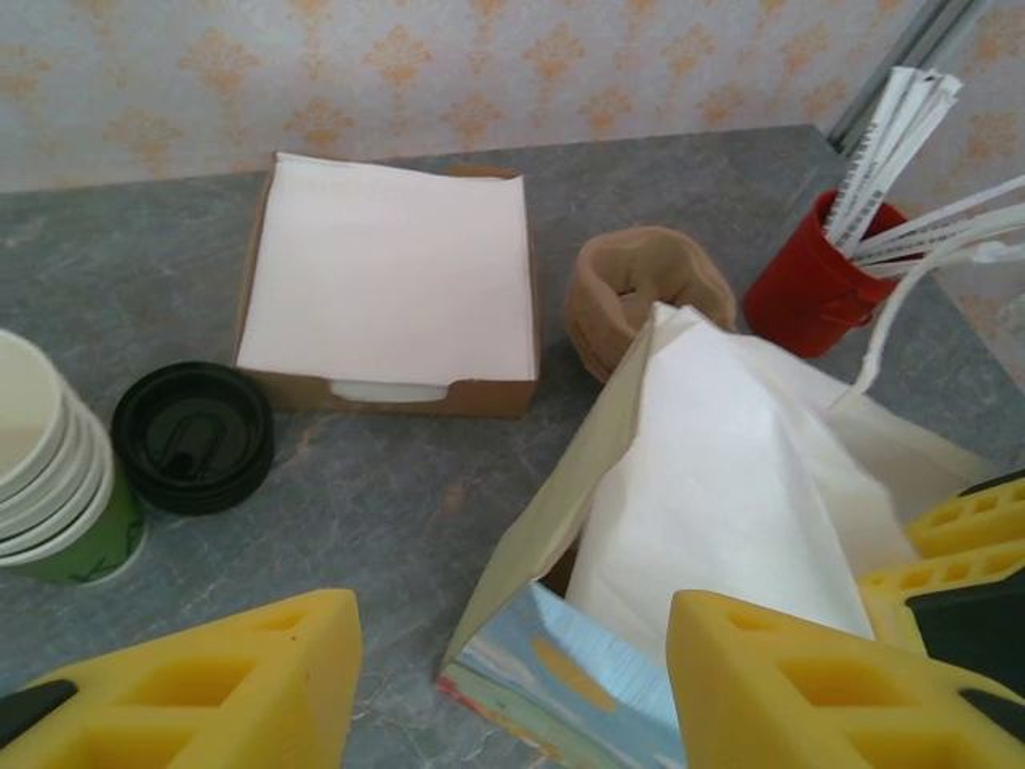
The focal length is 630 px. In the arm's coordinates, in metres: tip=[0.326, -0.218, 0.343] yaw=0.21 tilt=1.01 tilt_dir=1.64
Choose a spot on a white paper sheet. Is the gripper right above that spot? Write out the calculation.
White paper sheet: pixel (393, 276)
Spot straight below the gripper: (395, 726)
Gap right in the picture ≈ -0.031 m
Gap up in the picture ≈ 0.288 m
Picture right, in the arm's axes = (cos(yaw), sin(yaw)) = (cos(0.21), sin(0.21)) = (0.978, 0.208)
Picture up, in the arm's axes = (-sin(yaw), cos(yaw)) = (-0.208, 0.978)
Move = gap right × picture right + gap up × picture up = -0.031 × (0.978, 0.208) + 0.288 × (-0.208, 0.978) = (-0.090, 0.275) m
Target = tip + move = (0.326, -0.218) + (-0.090, 0.275) = (0.236, 0.057) m
Length of the move = √((-0.090)² + 0.275²) = 0.289 m
Lined up (within 0.02 m)? 0.289 ≥ 0.02, so no
